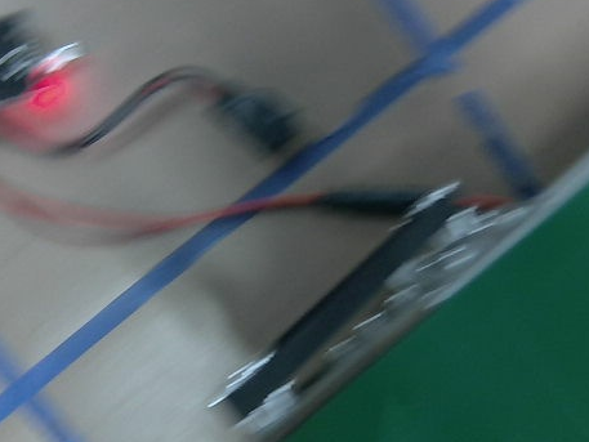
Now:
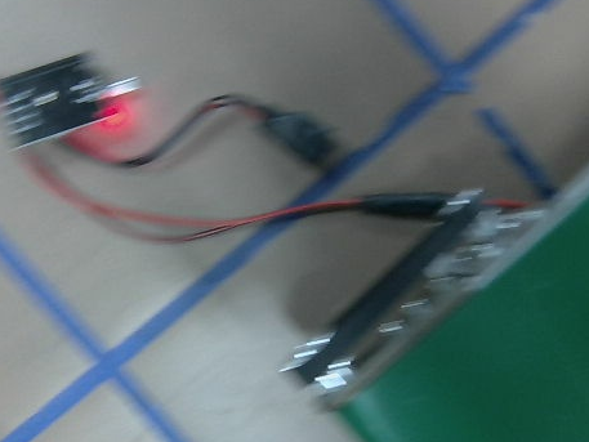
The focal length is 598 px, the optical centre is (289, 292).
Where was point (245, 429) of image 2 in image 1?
out of view
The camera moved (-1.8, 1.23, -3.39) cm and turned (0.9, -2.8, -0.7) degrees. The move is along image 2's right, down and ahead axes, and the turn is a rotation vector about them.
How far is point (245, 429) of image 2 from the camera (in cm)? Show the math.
Match in image 1: out of view, so can't triangulate
Estimated depth ≈ 31.9 cm
